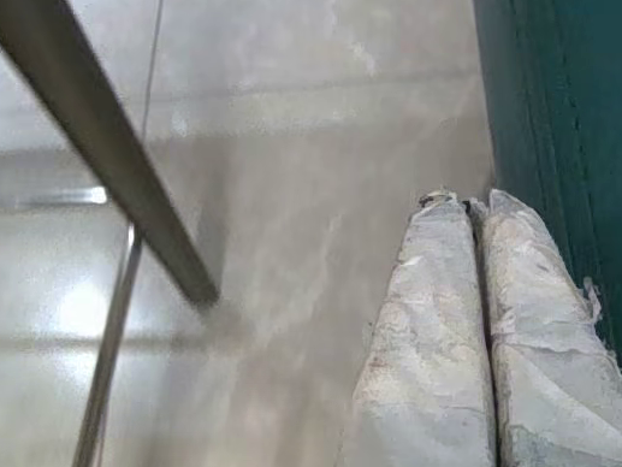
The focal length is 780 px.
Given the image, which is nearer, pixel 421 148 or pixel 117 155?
pixel 117 155

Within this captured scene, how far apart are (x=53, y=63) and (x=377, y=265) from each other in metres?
0.449

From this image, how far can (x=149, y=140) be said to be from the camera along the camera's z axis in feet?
3.336

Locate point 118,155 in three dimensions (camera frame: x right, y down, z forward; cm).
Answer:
(-14.6, -5.9, 62.8)

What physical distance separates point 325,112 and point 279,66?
0.344ft

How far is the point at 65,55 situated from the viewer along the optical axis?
541 mm

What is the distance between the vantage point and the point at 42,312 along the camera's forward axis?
0.891m

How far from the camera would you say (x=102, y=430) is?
2.653 feet

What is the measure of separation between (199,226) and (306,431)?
0.926 feet

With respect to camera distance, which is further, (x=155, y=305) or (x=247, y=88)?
(x=247, y=88)

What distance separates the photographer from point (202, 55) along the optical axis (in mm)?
1096

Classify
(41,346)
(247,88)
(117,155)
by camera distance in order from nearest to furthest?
(117,155), (41,346), (247,88)

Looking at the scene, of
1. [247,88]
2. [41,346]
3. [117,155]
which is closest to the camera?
[117,155]

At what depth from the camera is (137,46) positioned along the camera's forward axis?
1.114 metres

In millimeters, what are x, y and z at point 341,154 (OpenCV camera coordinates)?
(40, -96, 981)

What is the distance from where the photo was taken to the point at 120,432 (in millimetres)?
807

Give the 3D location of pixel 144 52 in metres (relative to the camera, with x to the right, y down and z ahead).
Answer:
(-0.221, -0.244, 1.108)

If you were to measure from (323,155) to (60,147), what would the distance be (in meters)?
0.327

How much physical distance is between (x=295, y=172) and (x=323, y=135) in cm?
6.6

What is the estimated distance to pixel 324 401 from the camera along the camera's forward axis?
0.804 meters

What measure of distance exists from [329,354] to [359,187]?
22.2cm

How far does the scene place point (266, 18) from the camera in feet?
3.692
